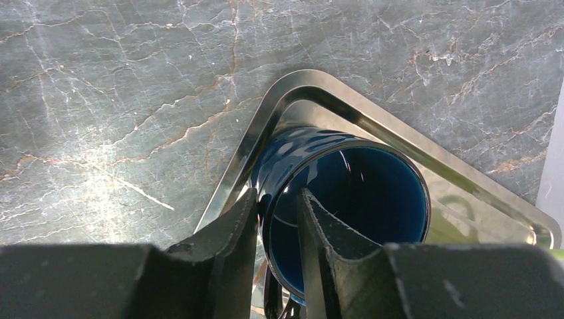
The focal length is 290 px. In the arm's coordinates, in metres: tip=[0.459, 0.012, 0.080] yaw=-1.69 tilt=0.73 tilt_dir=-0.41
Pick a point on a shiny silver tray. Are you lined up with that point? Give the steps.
Shiny silver tray: at (319, 86)
Spot straight below the gripper: (261, 171)
Gap right in the picture ≈ 0.042 m
Gap up in the picture ≈ 0.057 m
Picture right, in the arm's axes = (cos(yaw), sin(yaw)) = (cos(-1.69), sin(-1.69)) = (-0.119, -0.993)
Picture up, in the arm's axes = (-sin(yaw), cos(yaw)) = (0.993, -0.119)
Move = gap right × picture right + gap up × picture up = 0.042 × (-0.119, -0.993) + 0.057 × (0.993, -0.119) = (0.052, -0.048) m
Target = tip + move = (0.459, 0.012) + (0.052, -0.048) = (0.511, -0.036) m
Length of the move = √(0.052² + (-0.048)²) = 0.071 m
Lined up (within 0.02 m)? 0.071 ≥ 0.02, so no
